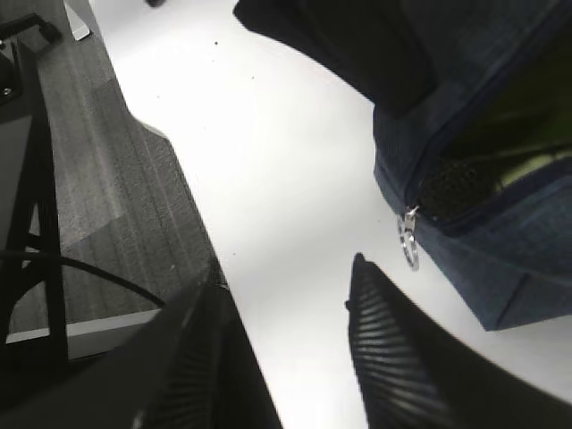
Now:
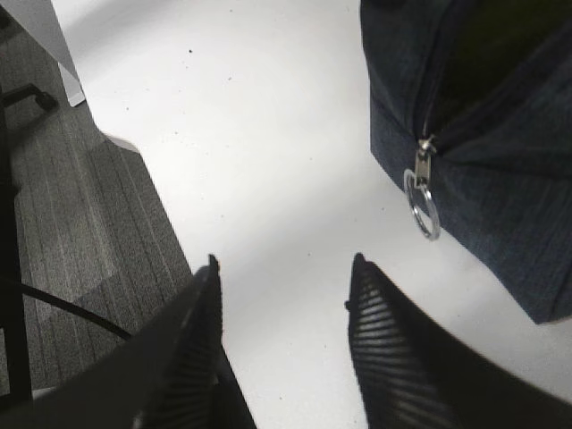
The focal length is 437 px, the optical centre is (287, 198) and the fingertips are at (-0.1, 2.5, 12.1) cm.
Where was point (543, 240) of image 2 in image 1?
[492, 281]
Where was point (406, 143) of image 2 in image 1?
[399, 202]
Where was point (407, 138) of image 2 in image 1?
[400, 200]
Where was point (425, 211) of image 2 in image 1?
[410, 247]
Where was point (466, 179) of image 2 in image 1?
[439, 236]
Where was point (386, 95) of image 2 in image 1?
[387, 169]
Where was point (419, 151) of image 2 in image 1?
[407, 214]
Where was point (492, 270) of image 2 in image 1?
[457, 291]
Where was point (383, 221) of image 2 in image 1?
[378, 233]
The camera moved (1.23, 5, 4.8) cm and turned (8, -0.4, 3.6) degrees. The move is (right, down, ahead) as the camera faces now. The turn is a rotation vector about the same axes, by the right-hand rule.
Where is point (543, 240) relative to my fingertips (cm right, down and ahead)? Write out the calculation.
In image 1: (492, 281)
Lens distortion: small
Without the rotation = (492, 281) rotated by (-8, 0.4, -3.6) degrees = (510, 333)
Parallax in y = 333 - 240 = 93 px
Pixels from centre = 333 - 198 = 135 px
Depth = (focal length · move down - pixels from centre · move ahead) / parallax = (437 · 5 - 135 · 4.8) / 93 = (2185 - 648) / 93 = 1537 / 93 = 16.5 cm
Right of the camera ≈ 9.5 cm
Down from the camera ≈ 1.6 cm
From the fingertips = (right, down, depth) - fingertips = (9.5, 1.6, 16.5) - (-0.1, 2.5, 12.1) = (9.6, -0.9, 4.4) cm
Between the fingers? no
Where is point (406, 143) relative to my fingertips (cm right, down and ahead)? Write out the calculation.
In image 1: (399, 202)
Lens distortion: small
Without the rotation = (399, 202) rotated by (-8, 0.4, -3.6) degrees = (405, 256)
Parallax in y = 256 - 143 = 113 px
Pixels from centre = 256 - 198 = 58 px
Depth = (focal length · move down - pixels from centre · move ahead) / parallax = (437 · 5 - 58 · 4.8) / 113 = (2185 - 278.4) / 113 = 1906.6 / 113 = 16.9 cm
Right of the camera = (x - centre x) · depth / focal length = (406 - 287) · 16.9 / 437 = 4.6 cm
Down from the camera = (y - centre y) · depth / focal length = (143 - 198) · 16.9 / 437 = -2.1 cm
From the fingertips = (right, down, depth) - fingertips = (4.6, -2.1, 16.9) - (-0.1, 2.5, 12.1) = (4.7, -4.6, 4.8) cm
Between the fingers? no
